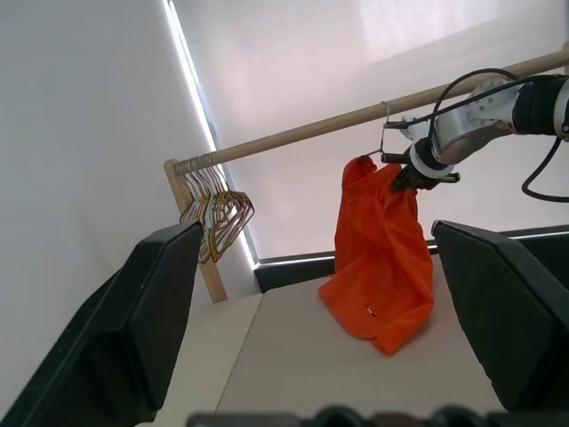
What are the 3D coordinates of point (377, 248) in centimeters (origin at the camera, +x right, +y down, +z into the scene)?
(16.7, 6.1, 63.4)

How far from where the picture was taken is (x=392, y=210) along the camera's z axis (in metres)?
0.593

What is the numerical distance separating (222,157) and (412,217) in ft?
1.330

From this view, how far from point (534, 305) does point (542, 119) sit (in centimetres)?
38.2

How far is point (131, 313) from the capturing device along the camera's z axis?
63 millimetres

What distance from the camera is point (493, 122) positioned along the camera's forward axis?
39.5 centimetres

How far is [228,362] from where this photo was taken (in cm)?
55.9

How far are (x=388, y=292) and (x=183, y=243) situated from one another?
1.806 ft

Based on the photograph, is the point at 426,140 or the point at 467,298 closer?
the point at 467,298

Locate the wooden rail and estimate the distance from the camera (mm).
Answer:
(355,120), 678 mm

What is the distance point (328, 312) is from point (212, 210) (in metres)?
0.326

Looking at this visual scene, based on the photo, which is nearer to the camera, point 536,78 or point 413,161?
point 536,78

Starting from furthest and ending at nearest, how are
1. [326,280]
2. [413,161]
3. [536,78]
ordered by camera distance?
1. [326,280]
2. [413,161]
3. [536,78]

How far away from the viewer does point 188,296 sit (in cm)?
9.2

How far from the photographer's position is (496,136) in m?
0.417

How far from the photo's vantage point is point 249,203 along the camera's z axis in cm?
90.1

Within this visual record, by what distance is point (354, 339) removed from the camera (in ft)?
1.685

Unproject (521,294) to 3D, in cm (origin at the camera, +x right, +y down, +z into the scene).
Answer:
(4.7, 1.6, 6.8)
